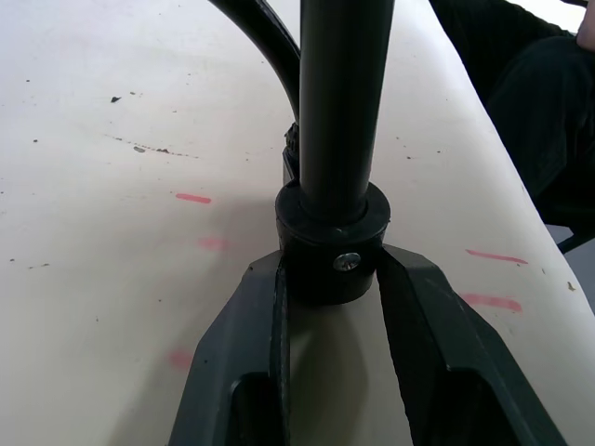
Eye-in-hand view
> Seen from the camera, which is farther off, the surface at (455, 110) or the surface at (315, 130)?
The surface at (455, 110).
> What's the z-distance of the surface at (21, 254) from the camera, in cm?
Around 10.3 cm.
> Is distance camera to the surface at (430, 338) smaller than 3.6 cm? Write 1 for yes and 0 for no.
0
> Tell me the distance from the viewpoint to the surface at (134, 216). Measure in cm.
Around 11.6 cm.
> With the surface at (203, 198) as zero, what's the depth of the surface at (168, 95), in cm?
Around 3.7 cm.
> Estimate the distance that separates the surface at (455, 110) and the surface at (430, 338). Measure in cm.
Around 16.9 cm.
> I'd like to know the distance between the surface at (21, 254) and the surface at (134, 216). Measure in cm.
Around 3.1 cm.
